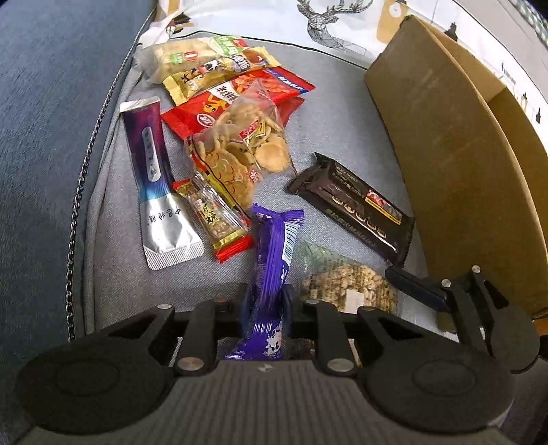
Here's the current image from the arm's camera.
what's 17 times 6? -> 17 times 6 is 102.
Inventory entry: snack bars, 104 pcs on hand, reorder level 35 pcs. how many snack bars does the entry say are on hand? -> The entry lists 104 pcs on hand.
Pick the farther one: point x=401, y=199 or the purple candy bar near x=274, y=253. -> Point x=401, y=199.
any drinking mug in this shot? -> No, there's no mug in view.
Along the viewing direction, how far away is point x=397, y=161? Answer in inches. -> ~10.1 inches.
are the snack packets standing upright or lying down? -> They're lying down on the grey fabric.
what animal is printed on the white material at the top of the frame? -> It's a deer with antlers.
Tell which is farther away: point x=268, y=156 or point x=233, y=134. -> Point x=268, y=156.
